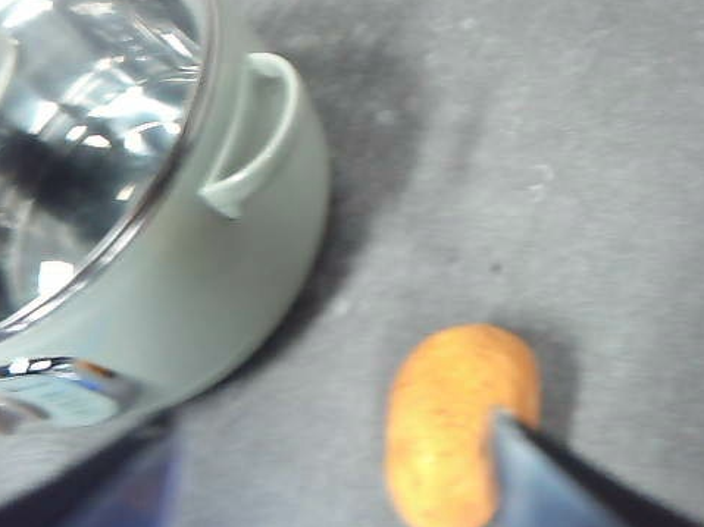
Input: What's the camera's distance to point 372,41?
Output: Approx. 44.6 centimeters
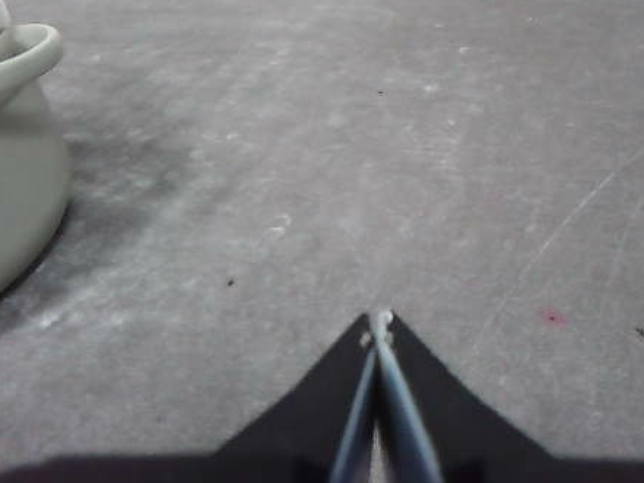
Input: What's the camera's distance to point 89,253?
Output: Approx. 37.6 centimeters
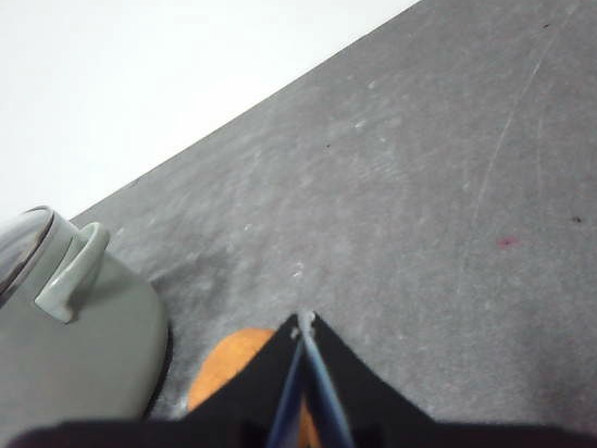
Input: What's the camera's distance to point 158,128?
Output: Approx. 84.6 centimeters
